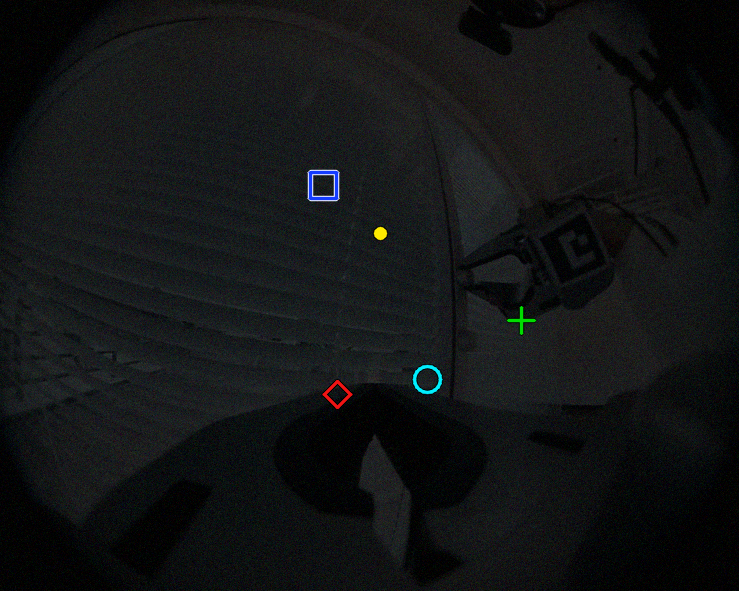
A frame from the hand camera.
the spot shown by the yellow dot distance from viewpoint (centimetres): 23.1
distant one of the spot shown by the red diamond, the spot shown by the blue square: spot shown by the blue square
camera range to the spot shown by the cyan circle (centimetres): 22.8
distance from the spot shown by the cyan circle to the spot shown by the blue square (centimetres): 30.0
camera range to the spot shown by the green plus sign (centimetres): 19.0
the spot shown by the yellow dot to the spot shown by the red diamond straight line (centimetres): 20.2
